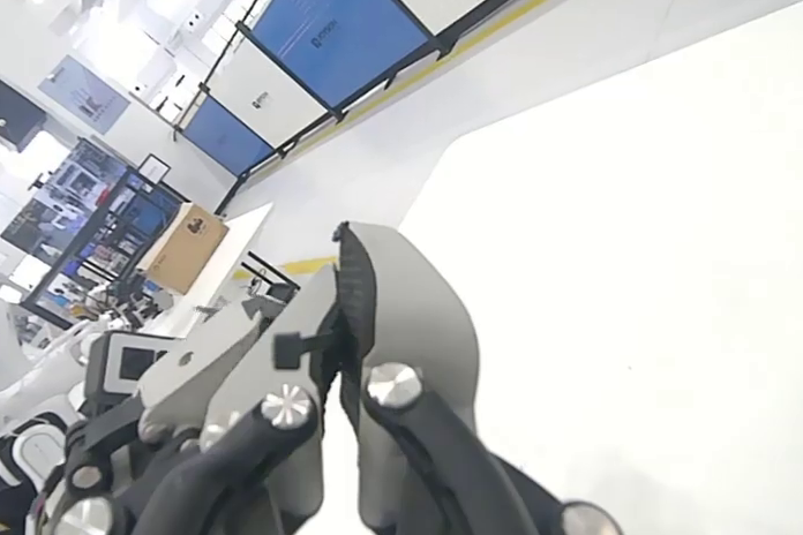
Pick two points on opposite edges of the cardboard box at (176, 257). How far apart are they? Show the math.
Actual size: about 30.9 cm
Edges: (158, 284), (208, 212)
Size in pixels = sqrt((208 - 158)^2 + (284 - 212)^2) = 88 px
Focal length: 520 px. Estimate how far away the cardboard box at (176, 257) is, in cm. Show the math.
Depth = focal length * actual size / size in pixels = 520 * 30.9 / 88 = 182.6 cm
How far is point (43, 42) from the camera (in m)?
3.677
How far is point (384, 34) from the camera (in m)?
3.213
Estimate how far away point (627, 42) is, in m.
1.771
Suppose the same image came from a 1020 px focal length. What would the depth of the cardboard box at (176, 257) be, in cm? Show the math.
Depth = focal length * actual size / size in pixels = 1020 * 30.9 / 88 = 358.2 cm
